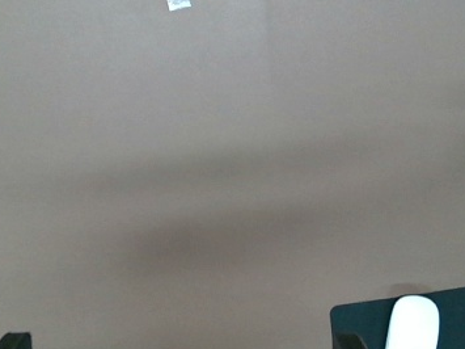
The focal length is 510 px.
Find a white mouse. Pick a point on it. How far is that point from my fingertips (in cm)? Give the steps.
Where the fingertips would meet: at (183, 344), depth ≈ 16.4 cm
White mouse: at (415, 320), depth ≈ 59.9 cm
Ahead = object depth - fingertip depth = 59.9 - 16.4 = 43.5 cm
Right of the fingertips ≈ 24.9 cm
Down from the fingertips ≈ 13.7 cm
Distance = √(ahead² + right² + down²) = √(43.5² + 24.9² + 13.7²) = 52.0 cm
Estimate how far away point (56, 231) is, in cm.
58.7
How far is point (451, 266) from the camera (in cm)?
60.3
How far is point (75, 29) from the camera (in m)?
0.55
